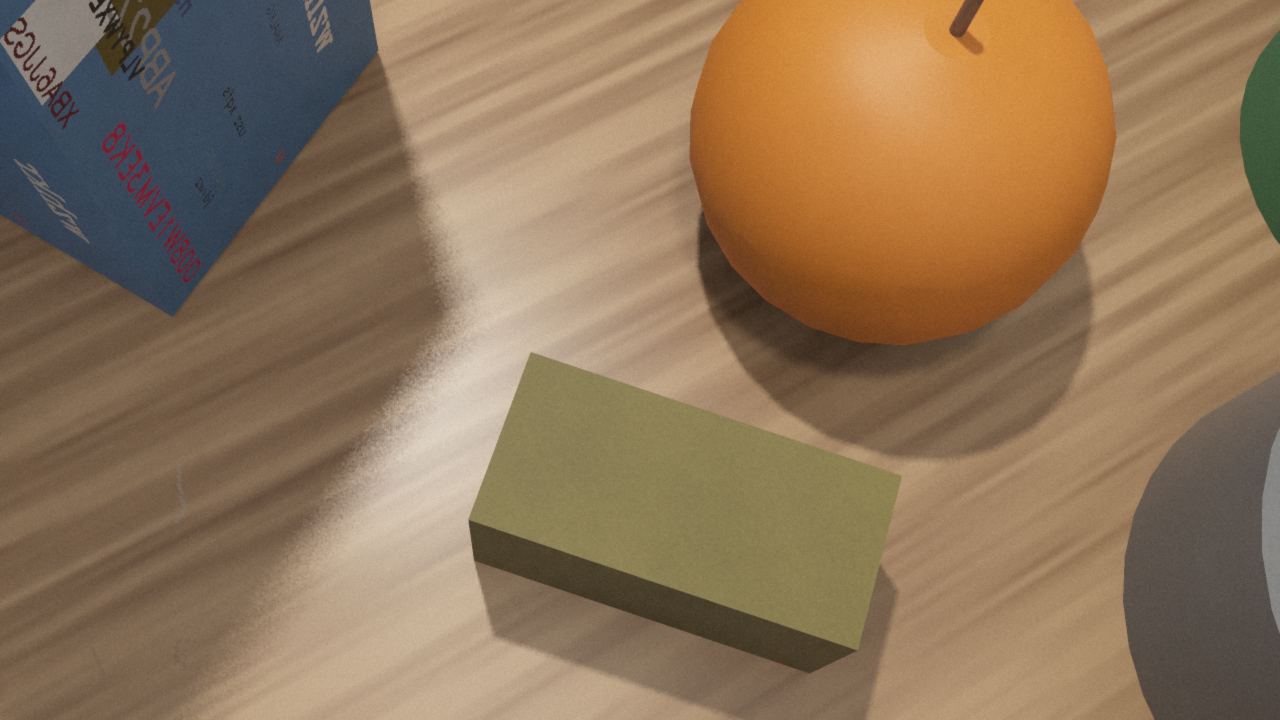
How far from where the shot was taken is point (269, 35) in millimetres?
221

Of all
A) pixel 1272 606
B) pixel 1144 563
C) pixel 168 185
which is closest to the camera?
pixel 1272 606

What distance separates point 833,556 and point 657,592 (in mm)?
29

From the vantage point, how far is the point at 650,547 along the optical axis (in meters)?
0.20

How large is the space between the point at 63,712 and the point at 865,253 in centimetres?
15.3

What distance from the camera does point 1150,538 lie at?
0.24 m

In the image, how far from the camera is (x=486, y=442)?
24.3 centimetres

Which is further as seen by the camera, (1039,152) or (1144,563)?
(1144,563)

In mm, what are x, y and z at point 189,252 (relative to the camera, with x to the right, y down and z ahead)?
(-81, -19, 236)

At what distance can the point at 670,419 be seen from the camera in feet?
0.69

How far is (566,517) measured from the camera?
0.20 m

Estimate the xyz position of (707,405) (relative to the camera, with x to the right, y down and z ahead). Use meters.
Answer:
(0.013, 0.009, 0.249)

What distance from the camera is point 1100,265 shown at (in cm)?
26.7

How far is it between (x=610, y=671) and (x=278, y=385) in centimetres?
8.0

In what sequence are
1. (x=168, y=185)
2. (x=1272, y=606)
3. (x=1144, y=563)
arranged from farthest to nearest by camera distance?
(x=1144, y=563) → (x=168, y=185) → (x=1272, y=606)

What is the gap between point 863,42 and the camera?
0.660 ft

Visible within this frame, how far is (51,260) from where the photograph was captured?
24.6 centimetres

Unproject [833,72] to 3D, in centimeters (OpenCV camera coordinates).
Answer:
(3.0, -4.4, 20.2)

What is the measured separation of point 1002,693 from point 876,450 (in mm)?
49

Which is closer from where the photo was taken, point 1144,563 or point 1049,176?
point 1049,176

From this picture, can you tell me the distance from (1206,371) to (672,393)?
10.8cm

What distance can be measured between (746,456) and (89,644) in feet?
0.38
